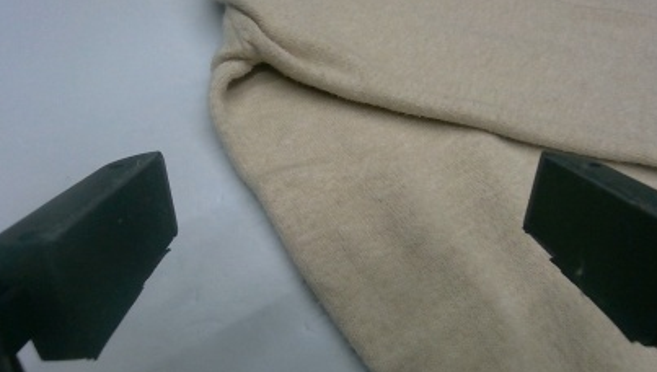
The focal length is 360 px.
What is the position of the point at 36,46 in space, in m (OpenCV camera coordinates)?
(-0.167, -0.080, 0.203)

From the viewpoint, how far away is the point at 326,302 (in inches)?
4.46

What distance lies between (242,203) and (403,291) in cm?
6.9

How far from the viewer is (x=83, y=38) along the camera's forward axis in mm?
210

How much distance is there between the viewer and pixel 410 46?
0.681 feet

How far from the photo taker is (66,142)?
157 millimetres

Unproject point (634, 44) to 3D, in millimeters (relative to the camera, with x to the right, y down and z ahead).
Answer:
(192, -89, 219)

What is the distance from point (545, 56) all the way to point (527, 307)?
162 mm

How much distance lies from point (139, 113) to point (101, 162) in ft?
0.105

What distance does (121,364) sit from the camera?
103 mm

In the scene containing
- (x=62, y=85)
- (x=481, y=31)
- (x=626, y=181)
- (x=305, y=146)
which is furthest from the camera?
(x=481, y=31)

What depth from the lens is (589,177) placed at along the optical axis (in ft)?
0.225

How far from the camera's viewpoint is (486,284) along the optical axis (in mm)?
118

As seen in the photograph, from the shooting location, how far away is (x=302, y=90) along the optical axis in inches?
7.00

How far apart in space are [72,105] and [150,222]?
0.141 metres

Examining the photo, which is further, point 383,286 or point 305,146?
point 305,146

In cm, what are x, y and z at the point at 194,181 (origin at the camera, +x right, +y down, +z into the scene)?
(-5.5, -0.2, 14.5)

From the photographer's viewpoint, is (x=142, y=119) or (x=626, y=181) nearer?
(x=626, y=181)

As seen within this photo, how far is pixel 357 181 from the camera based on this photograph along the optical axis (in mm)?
143

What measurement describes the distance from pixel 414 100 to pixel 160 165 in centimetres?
12.2

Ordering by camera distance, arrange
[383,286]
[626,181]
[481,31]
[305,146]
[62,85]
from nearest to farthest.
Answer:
[626,181] < [383,286] < [305,146] < [62,85] < [481,31]

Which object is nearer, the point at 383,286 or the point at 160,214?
the point at 160,214
